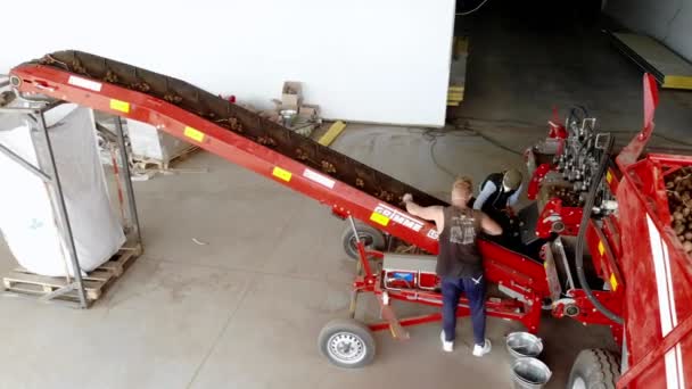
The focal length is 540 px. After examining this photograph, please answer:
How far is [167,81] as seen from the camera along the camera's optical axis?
4098mm

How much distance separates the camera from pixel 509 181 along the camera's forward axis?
14.3 ft

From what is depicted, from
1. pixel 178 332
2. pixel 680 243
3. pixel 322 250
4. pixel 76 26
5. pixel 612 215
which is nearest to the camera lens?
pixel 680 243

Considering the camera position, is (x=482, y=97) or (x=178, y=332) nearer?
(x=178, y=332)

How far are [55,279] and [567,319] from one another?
14.4ft

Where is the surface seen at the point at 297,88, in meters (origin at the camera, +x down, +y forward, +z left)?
(-1.70, 8.55, 0.77)

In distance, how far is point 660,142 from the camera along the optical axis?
26.8ft

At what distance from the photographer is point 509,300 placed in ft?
13.8

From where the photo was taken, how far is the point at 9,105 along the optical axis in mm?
3990

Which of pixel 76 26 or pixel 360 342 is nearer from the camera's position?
pixel 360 342

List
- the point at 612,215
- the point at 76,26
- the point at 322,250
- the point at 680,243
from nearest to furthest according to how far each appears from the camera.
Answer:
the point at 680,243
the point at 612,215
the point at 322,250
the point at 76,26

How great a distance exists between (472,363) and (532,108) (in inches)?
256

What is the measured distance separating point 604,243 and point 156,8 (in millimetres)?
7436

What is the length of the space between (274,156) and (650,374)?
2.56 metres

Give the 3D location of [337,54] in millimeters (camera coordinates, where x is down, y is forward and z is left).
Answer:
(-2172, 8297, 132)

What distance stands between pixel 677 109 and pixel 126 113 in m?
9.44

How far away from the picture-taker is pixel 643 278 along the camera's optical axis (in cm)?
273

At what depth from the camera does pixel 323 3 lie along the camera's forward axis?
7.97 meters

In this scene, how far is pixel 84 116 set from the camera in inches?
172

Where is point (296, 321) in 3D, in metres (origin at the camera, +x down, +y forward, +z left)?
(1.05, 4.43, 0.41)

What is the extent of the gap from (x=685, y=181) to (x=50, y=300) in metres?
4.77

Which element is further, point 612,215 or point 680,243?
point 612,215

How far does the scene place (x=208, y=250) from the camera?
17.5 ft
